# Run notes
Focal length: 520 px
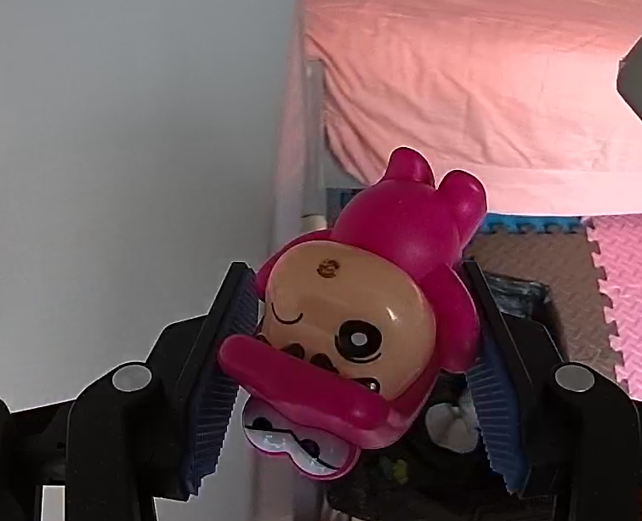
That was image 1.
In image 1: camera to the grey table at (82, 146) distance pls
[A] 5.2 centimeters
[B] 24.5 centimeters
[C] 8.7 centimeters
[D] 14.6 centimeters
B
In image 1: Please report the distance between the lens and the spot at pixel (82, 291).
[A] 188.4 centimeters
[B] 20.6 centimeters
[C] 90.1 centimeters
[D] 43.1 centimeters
B
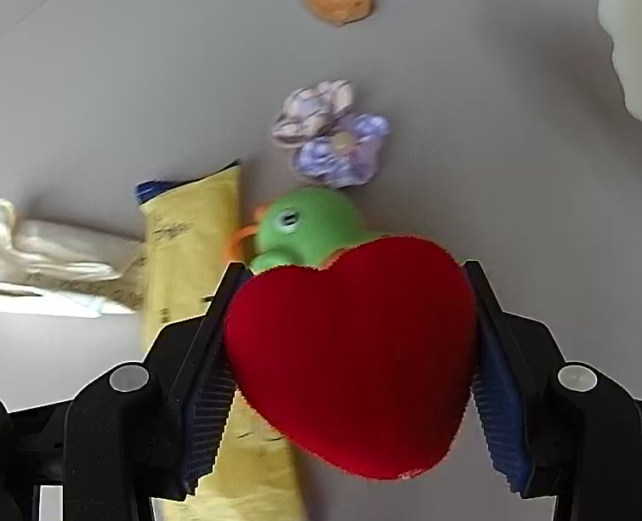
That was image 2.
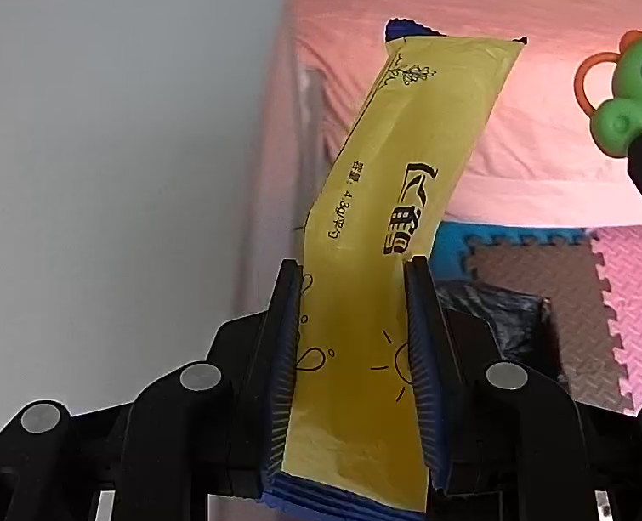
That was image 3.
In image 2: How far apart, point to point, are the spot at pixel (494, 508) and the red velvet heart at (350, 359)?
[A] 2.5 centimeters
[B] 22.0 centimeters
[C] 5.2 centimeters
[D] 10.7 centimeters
D
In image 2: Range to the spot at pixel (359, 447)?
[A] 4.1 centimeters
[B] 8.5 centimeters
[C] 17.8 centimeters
B
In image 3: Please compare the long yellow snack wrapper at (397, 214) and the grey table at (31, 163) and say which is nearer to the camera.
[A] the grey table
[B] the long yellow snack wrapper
B
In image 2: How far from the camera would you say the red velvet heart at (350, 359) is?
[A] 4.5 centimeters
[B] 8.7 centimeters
B
